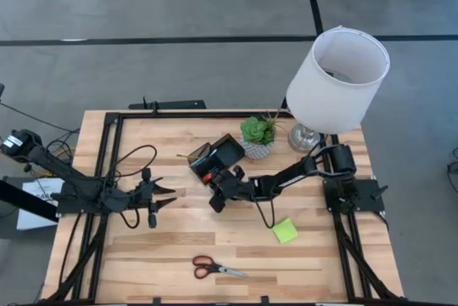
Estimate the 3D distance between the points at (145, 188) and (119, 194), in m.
0.08
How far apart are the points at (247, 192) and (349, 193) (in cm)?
34.2
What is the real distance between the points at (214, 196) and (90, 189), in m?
0.40
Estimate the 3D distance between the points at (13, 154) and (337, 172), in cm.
87.0
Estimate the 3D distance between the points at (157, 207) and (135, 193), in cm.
8.0
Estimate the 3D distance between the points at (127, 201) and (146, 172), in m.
0.11
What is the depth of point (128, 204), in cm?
81.1
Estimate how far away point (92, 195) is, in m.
0.78
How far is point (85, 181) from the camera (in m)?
0.78
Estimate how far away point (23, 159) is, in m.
0.73
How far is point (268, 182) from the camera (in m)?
0.84
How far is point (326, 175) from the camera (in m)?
0.71
